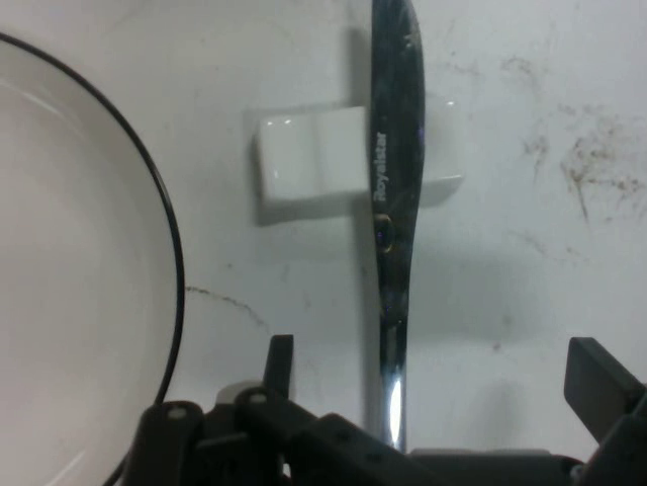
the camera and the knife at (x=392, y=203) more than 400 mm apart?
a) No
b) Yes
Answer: a)
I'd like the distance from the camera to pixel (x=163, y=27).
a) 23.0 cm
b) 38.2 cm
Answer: a)
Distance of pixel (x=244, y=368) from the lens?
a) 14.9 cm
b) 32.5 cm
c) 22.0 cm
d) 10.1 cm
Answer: c)
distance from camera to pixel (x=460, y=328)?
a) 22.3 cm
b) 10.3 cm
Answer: a)
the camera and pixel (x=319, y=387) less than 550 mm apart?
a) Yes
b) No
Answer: a)
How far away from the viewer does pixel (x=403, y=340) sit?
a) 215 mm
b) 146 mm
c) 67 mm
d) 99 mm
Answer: a)
